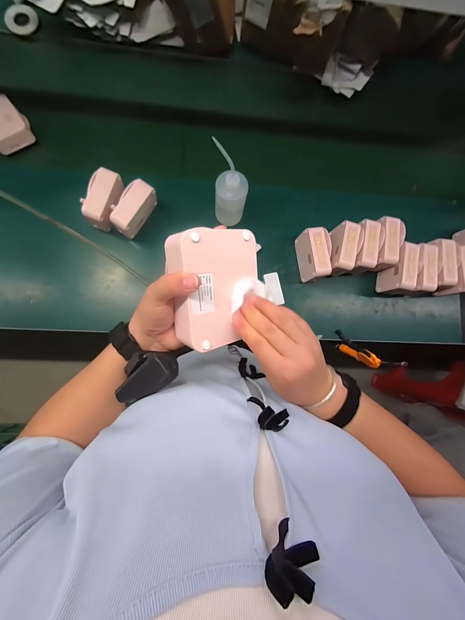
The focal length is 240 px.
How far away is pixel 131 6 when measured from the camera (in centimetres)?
63.8

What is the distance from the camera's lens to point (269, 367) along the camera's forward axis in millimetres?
253

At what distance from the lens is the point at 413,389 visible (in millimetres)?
1237

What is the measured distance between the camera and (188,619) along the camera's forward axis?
0.432 ft

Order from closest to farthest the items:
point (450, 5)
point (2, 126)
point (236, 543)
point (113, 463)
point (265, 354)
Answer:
point (236, 543), point (113, 463), point (265, 354), point (2, 126), point (450, 5)

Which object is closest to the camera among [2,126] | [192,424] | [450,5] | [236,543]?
[236,543]

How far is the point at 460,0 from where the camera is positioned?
2.097ft

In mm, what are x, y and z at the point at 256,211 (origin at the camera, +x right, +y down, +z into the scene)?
(68, -278, 675)

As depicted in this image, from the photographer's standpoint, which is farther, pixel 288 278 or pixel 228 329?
pixel 288 278

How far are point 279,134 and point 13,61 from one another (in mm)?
822

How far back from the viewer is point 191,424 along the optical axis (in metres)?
0.219

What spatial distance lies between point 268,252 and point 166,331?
1.585 feet

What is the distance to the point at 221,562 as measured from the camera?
154 millimetres

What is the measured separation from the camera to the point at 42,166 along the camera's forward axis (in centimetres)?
64.3

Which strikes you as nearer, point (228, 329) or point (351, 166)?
point (228, 329)

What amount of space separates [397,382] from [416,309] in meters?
0.792

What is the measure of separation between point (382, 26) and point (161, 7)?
0.634 meters

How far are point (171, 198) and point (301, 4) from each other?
1.924ft

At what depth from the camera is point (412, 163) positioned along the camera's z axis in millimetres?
720

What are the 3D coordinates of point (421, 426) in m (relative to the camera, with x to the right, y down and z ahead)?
(0.709, 0.438, 0.899)

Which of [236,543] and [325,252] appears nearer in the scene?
[236,543]

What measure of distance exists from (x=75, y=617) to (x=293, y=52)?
43.54 inches

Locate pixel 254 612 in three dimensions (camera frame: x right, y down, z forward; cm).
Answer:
(1.3, 17.5, 13.9)
